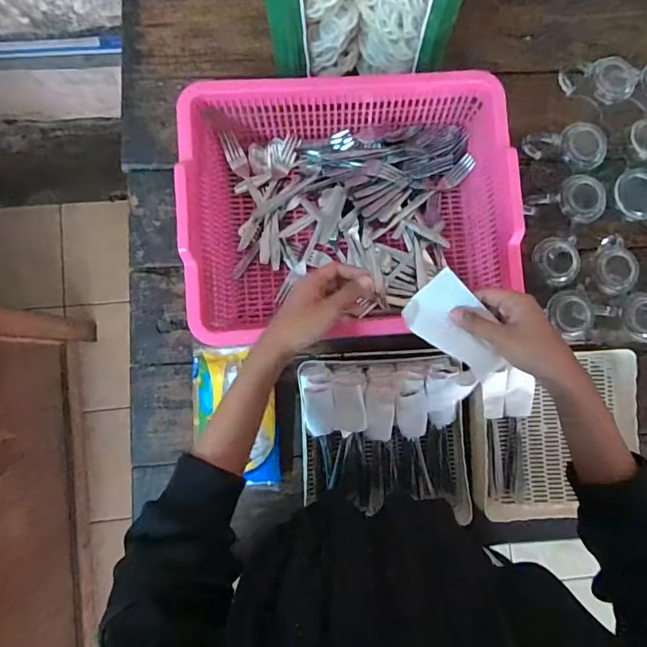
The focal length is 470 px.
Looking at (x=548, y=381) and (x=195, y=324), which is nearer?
(x=548, y=381)

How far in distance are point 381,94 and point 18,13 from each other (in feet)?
3.479

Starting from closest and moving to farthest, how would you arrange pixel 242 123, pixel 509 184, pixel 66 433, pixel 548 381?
pixel 548 381
pixel 509 184
pixel 242 123
pixel 66 433

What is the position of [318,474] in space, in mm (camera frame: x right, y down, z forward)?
(-5, 199, 615)

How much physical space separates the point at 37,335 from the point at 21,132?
2.267 ft

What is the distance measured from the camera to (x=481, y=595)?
1.464 feet

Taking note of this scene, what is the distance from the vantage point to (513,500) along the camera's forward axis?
0.612m

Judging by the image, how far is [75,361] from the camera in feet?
4.061

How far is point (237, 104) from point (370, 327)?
328mm

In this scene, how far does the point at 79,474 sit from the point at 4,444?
0.938 feet

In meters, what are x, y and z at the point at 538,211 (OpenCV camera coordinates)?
(0.308, -0.160, 0.651)

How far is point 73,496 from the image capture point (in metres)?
1.152

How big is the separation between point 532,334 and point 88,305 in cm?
129.9

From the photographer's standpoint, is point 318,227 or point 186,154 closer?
point 186,154

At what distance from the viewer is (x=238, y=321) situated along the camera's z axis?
63.2cm

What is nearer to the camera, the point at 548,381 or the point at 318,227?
the point at 548,381

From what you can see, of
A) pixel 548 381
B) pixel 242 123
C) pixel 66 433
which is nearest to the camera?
pixel 548 381

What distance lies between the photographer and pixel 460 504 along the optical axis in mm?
604

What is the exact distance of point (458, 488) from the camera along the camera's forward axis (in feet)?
1.992

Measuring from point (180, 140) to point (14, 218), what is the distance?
104.8cm

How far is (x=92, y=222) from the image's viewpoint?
4.606 feet

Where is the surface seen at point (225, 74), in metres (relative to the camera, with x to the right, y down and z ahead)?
(-0.140, -0.361, 0.695)

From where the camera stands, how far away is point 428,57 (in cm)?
60.7
